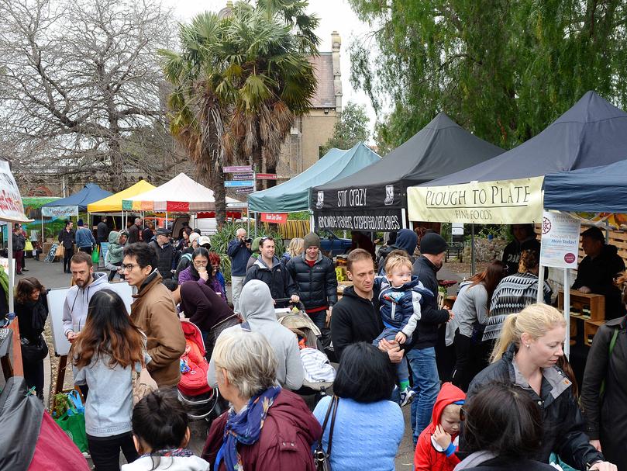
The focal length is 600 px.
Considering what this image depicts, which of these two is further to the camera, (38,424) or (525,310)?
(38,424)

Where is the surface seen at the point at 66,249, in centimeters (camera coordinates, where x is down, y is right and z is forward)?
(48, -852, 2099)

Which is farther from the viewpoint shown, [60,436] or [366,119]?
[366,119]

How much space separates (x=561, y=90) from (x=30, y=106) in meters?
22.7

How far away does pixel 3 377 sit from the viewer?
4.93 meters

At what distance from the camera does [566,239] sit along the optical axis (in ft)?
17.2

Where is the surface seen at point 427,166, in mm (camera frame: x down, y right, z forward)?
(-985, 1628, 8487)

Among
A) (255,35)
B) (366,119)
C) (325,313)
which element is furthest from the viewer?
(366,119)

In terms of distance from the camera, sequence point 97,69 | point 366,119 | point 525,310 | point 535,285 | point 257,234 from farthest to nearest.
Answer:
1. point 366,119
2. point 97,69
3. point 257,234
4. point 535,285
5. point 525,310

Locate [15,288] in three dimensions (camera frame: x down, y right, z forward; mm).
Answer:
(525, -2968, 6093)

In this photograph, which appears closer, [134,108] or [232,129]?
[232,129]

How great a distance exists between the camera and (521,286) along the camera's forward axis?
524 centimetres

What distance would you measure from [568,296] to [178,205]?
14283 mm

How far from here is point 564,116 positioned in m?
6.73

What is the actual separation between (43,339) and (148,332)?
2.41 m

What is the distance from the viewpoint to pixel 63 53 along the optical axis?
2507 cm

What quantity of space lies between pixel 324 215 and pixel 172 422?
27.0 ft

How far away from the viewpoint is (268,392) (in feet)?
8.45

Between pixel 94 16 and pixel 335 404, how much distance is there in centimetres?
2684

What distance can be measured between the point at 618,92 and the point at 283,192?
6892 mm

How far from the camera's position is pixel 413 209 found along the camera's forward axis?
309 inches

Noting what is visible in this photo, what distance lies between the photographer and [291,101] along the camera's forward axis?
21.5m

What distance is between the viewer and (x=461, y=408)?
2.45 meters
